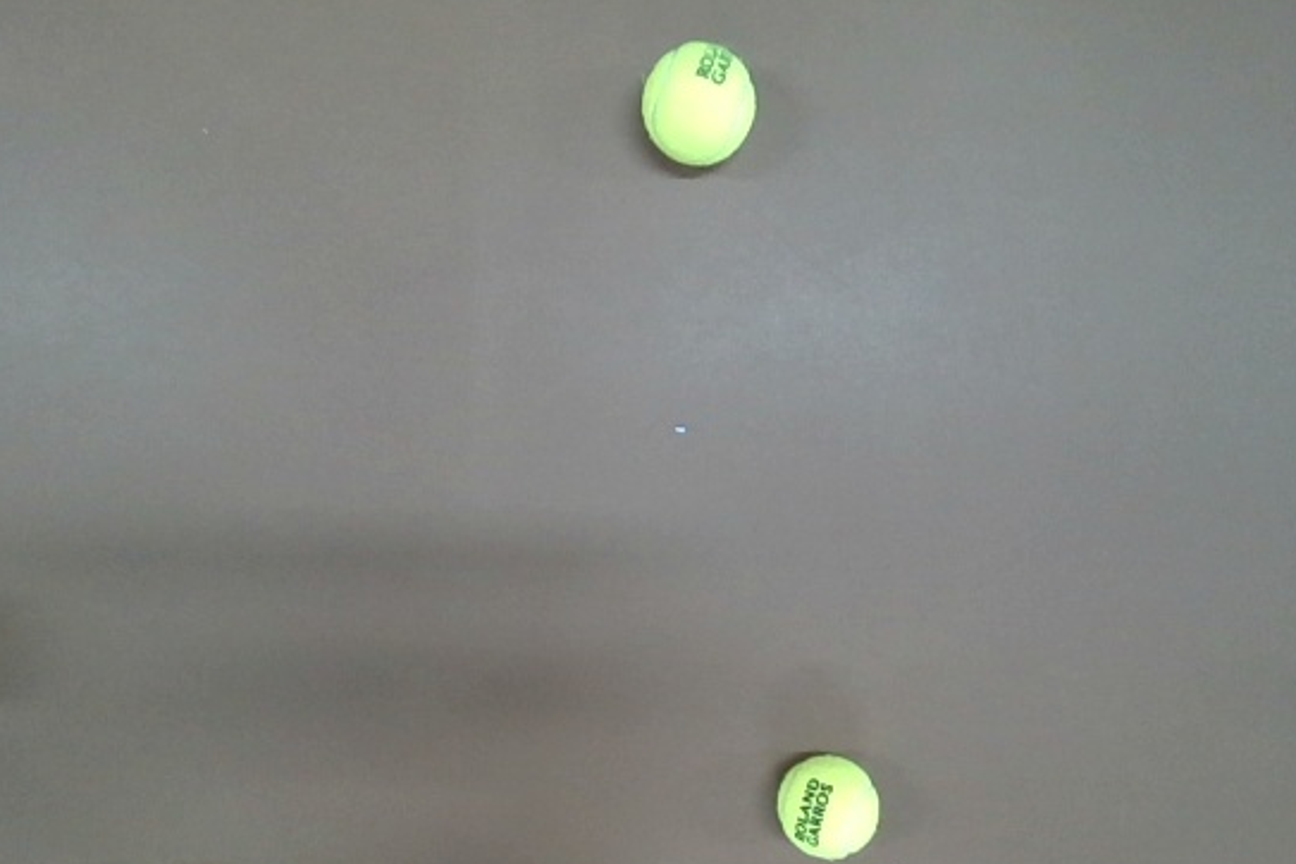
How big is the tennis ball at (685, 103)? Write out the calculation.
Real size ≈ 6.7 cm
Endpoints: (643, 103), (755, 103)
Size in pixels = 755 - 643 = 112 px
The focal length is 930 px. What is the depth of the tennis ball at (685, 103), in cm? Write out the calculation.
Distance from the camera = focal length · real size / size in pixels = 930 · 6.7 / 112 = 55.6 cm
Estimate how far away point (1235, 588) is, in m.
0.635
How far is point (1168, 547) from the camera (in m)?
0.631
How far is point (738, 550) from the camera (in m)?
0.637
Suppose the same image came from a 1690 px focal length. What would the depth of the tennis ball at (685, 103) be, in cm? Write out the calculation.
Distance from the camera = focal length · real size / size in pixels = 1690 · 6.7 / 112 = 101.1 cm
